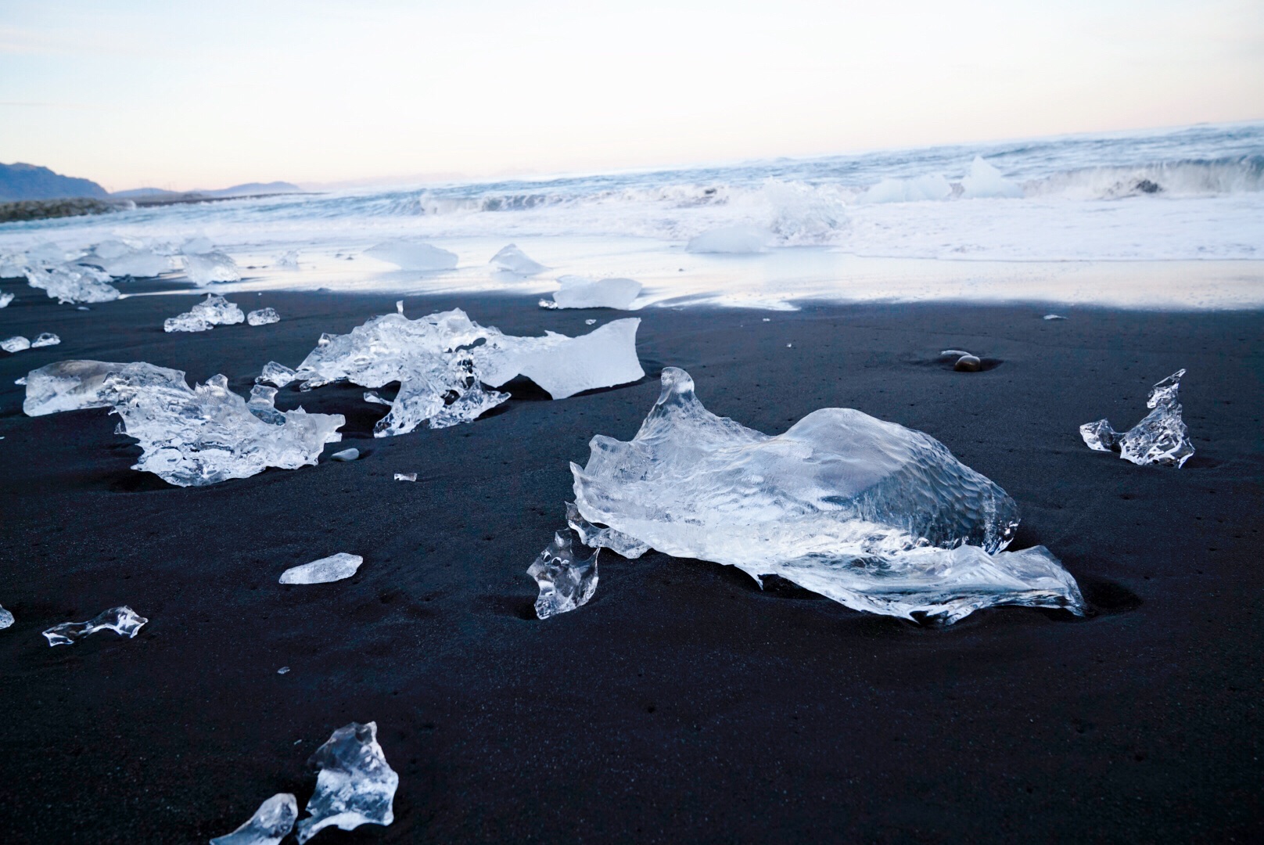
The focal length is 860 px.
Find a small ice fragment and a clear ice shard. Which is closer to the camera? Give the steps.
Small ice fragment: at (1148, 432), depth ≈ 194.1 cm
Clear ice shard: at (818, 508), depth ≈ 147.5 cm
Compare the depths: 147.5 < 194.1
Answer: clear ice shard
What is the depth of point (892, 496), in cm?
150.3
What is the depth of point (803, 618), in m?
1.416
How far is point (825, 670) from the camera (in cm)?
129.8
